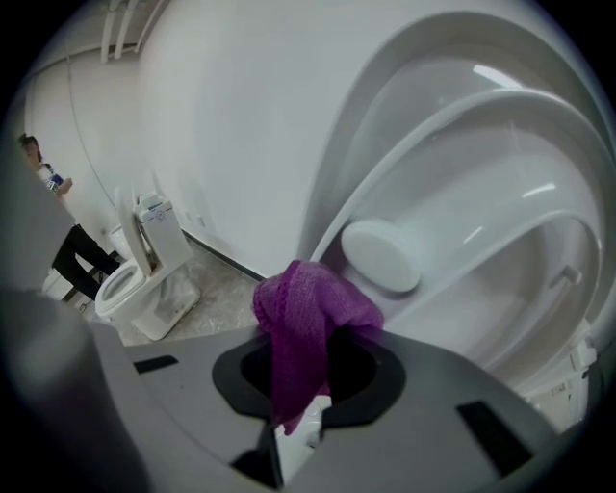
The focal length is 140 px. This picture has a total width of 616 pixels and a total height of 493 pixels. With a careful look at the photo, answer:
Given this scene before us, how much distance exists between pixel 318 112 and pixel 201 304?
124.0 centimetres

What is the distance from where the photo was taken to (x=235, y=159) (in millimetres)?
539

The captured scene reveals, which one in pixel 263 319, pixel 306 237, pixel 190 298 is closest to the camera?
pixel 263 319

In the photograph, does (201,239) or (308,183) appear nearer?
(308,183)

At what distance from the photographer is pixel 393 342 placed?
2.44 inches

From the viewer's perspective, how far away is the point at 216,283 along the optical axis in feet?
3.303

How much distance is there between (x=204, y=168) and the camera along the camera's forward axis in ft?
2.174

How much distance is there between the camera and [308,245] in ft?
2.037

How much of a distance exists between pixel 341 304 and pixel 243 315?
0.961 m

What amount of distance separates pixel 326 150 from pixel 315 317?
0.437 m

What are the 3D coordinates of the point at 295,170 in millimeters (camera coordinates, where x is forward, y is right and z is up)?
(458, -52, 253)

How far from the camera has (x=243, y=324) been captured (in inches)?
31.04

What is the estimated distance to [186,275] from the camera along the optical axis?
0.802 metres

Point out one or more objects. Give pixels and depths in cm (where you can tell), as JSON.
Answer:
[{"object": "white plastic toilet seat", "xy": [452, 126]}, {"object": "crumpled purple knitted cloth", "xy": [306, 324], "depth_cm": 7.7}]

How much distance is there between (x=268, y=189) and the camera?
55.6 centimetres

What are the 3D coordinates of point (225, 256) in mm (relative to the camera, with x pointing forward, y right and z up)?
(1119, -718, -90)

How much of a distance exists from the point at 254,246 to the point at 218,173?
1.470 ft
